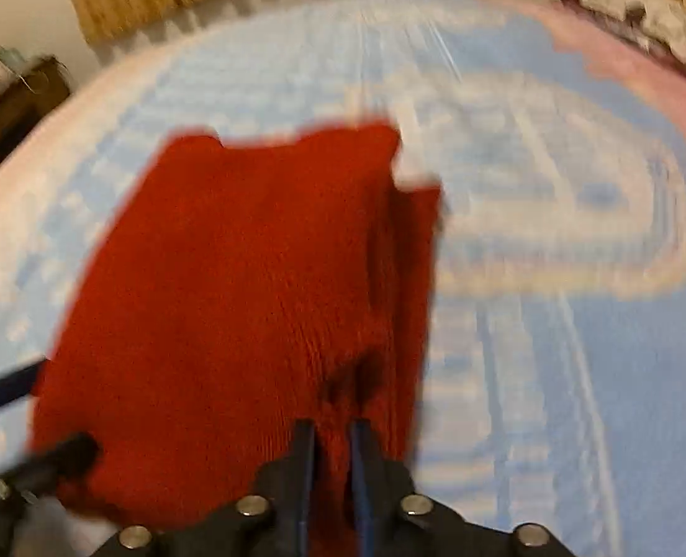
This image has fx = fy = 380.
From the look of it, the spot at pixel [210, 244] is 17.4 cm from the camera.
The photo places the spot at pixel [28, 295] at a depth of 28.2 cm.
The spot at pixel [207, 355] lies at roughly 13.3 cm from the camera.
